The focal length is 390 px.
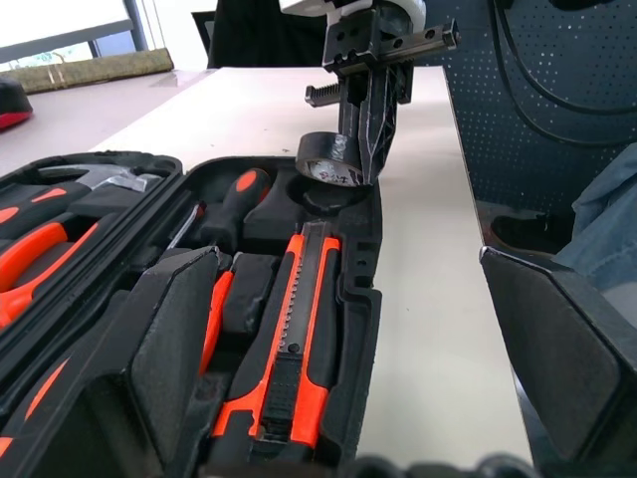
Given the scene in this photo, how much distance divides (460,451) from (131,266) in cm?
17.6

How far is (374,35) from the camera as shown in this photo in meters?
0.235

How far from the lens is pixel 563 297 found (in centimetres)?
7.1

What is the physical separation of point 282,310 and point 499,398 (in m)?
0.099

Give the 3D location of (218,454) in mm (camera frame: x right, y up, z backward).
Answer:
(-35, -75, -137)

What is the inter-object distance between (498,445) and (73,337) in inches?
7.01

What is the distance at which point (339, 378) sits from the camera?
15.0 cm

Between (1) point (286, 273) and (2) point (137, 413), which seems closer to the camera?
(2) point (137, 413)

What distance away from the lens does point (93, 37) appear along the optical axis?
42.23 inches

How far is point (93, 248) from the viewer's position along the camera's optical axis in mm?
211

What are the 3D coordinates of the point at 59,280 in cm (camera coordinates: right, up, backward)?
(-12.6, -1.9, -18.9)

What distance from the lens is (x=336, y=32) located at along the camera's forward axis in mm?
250

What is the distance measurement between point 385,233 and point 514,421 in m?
0.132

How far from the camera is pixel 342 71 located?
0.838 feet

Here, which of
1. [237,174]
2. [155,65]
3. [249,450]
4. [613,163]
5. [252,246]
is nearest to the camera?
[249,450]

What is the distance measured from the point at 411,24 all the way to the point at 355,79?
0.168 feet

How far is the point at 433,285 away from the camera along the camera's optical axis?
0.215m

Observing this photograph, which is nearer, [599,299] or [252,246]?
[599,299]

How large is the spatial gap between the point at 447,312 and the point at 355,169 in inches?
4.10

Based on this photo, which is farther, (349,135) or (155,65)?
(155,65)

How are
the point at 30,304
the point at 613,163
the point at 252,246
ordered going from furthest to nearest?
the point at 613,163
the point at 252,246
the point at 30,304

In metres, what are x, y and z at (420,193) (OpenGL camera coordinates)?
(0.075, 0.035, -0.293)

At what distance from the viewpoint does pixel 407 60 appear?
0.260 meters
